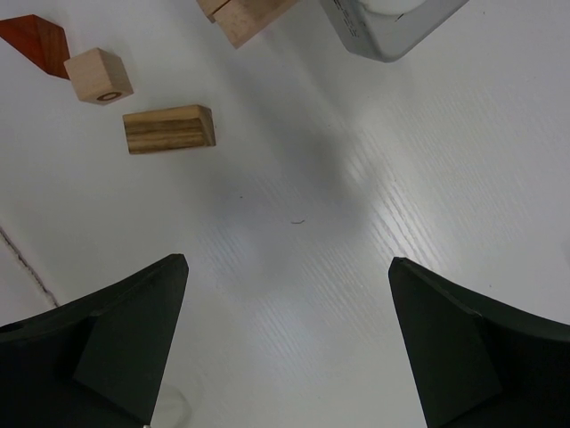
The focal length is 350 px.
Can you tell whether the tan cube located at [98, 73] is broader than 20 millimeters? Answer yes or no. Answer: Yes.
